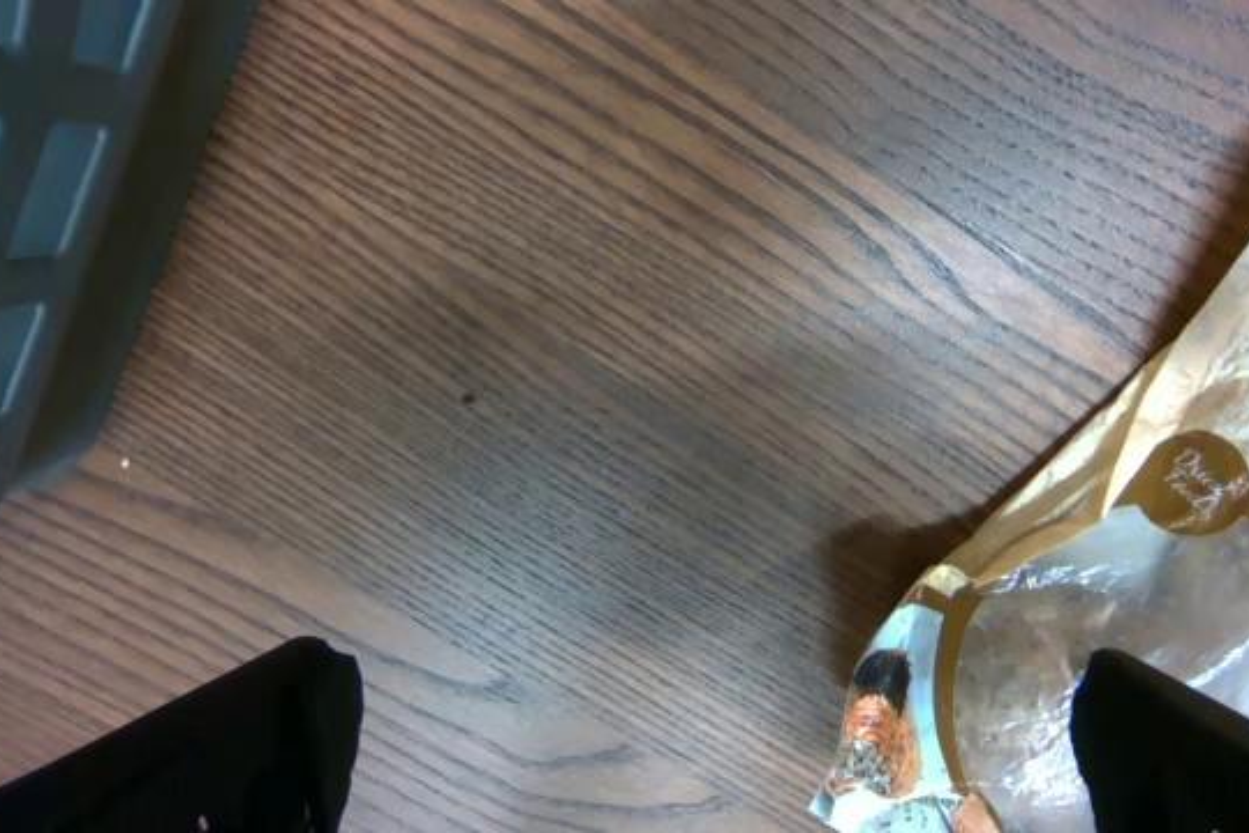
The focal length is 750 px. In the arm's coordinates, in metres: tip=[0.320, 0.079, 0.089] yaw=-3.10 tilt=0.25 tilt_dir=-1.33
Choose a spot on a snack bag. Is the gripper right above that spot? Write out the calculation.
Snack bag: pixel (1217, 542)
Where the gripper would land: (725, 469)
Gap right in the picture ≈ 0.107 m
Gap up in the picture ≈ -0.004 m
Picture right, in the arm's axes = (cos(yaw), sin(yaw)) = (cos(-3.10), sin(-3.10)) = (-0.999, -0.042)
Picture up, in the arm's axes = (-sin(yaw), cos(yaw)) = (0.042, -0.999)
Move = gap right × picture right + gap up × picture up = 0.107 × (-0.999, -0.042) + (-0.004) × (0.042, -0.999) = (-0.107, 0.000) m
Goal = tip + move = (0.320, 0.079) + (-0.107, 0.000) = (0.213, 0.079) m
Distance to move = √((-0.107)² + 0.000²) = 0.107 m
Lined up (within 0.02 m)? 0.107 ≥ 0.02, so no
